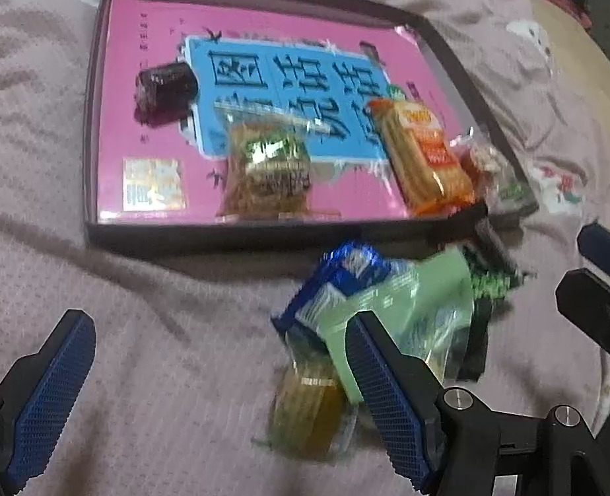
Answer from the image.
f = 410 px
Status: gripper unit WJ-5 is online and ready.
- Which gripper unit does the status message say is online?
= The status message says unit WJ-5 is online.
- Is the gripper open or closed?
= The gripper is open, with its two fingers spread apart.
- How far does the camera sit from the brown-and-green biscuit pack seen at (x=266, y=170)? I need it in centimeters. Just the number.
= 19.8
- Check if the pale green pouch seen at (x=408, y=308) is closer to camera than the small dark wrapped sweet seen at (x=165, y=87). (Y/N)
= Y.
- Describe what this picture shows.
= A gripper with blue-padded fingers is over a pile of wrapped snacks on a pale cloth, next to a dark-edged pink and blue box or tray holding a few more snacks.
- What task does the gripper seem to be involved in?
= Sorting wrapped snacks with a box.
